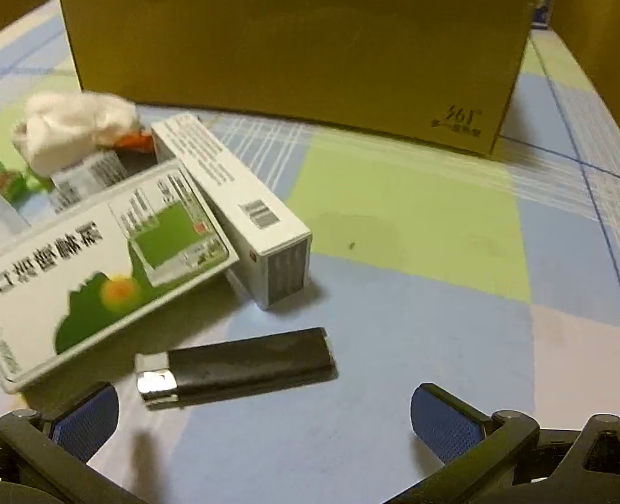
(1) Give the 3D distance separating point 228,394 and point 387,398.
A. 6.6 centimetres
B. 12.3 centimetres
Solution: A.
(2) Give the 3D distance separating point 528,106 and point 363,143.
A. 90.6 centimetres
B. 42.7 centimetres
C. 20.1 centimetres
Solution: C.
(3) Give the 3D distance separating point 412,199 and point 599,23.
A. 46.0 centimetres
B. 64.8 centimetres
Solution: B.
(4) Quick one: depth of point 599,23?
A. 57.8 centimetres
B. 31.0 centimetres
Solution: A.
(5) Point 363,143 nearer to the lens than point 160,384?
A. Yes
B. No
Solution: B.
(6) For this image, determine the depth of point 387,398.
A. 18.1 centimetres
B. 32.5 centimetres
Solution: A.
